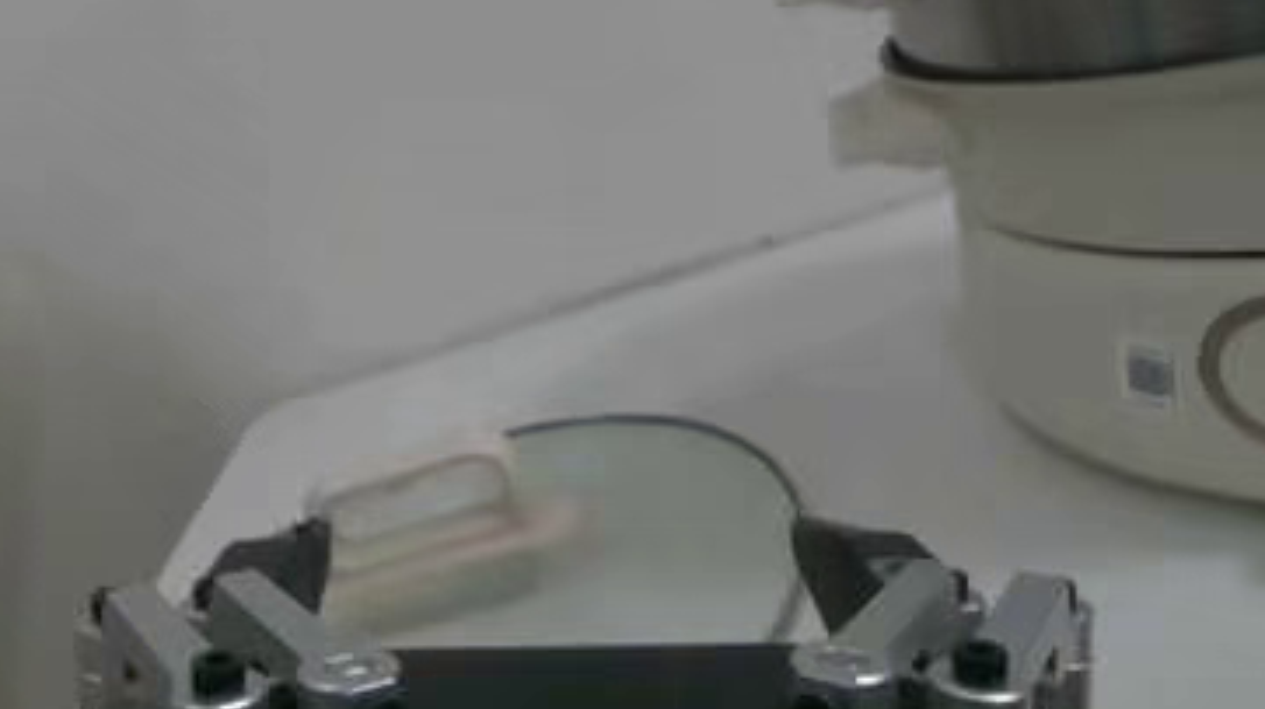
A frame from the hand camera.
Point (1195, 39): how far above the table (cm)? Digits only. 15.6
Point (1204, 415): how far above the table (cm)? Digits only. 4.1
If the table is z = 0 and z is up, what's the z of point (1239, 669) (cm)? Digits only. 0.0
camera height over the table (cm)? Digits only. 24.4
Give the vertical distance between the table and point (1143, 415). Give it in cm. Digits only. 3.7
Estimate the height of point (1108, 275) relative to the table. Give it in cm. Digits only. 8.3
